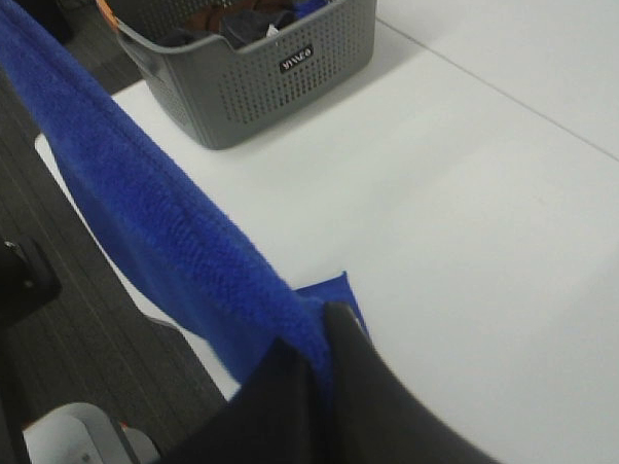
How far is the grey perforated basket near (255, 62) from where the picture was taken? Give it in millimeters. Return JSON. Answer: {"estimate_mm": 648}
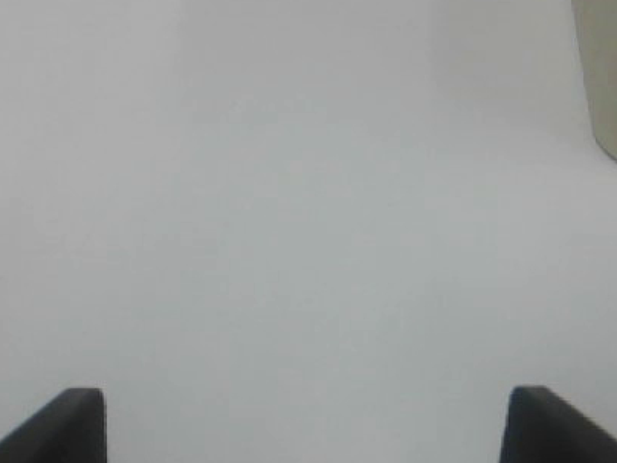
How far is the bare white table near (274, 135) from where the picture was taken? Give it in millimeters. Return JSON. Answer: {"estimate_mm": 425}
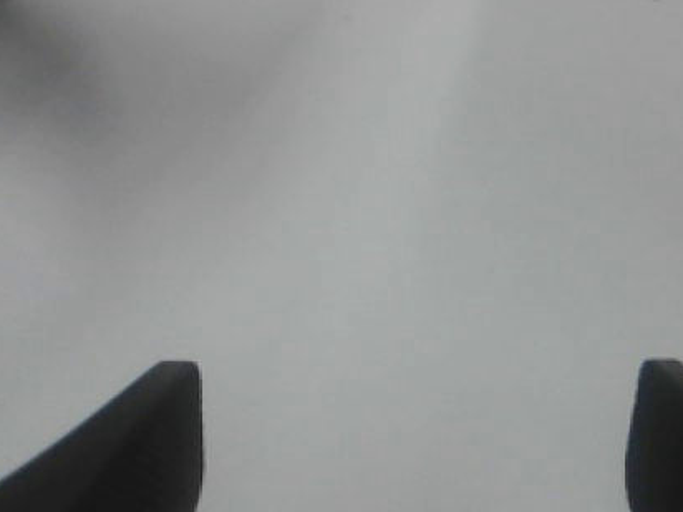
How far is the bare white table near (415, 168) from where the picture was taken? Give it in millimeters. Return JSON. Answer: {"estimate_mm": 501}
